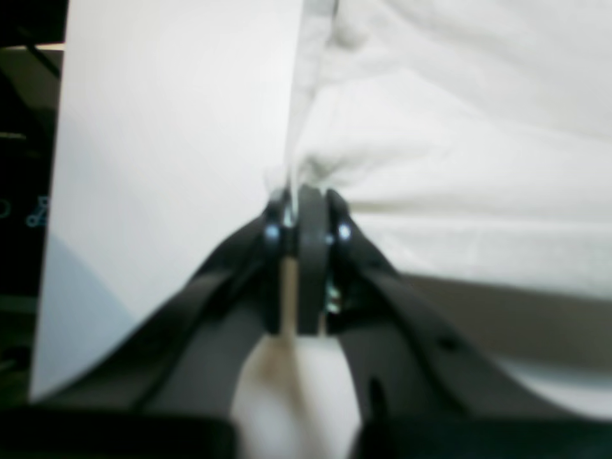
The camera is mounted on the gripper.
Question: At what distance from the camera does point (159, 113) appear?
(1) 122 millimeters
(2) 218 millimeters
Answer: (2) 218 millimeters

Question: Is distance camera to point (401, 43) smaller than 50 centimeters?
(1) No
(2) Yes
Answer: (2) Yes

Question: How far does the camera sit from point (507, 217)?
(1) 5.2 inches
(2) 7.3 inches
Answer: (2) 7.3 inches

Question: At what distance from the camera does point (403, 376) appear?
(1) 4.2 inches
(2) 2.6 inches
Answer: (2) 2.6 inches

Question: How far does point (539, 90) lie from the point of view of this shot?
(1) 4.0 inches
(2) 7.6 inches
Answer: (2) 7.6 inches

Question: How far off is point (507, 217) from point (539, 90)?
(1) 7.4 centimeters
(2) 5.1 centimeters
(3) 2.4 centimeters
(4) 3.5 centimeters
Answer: (1) 7.4 centimeters

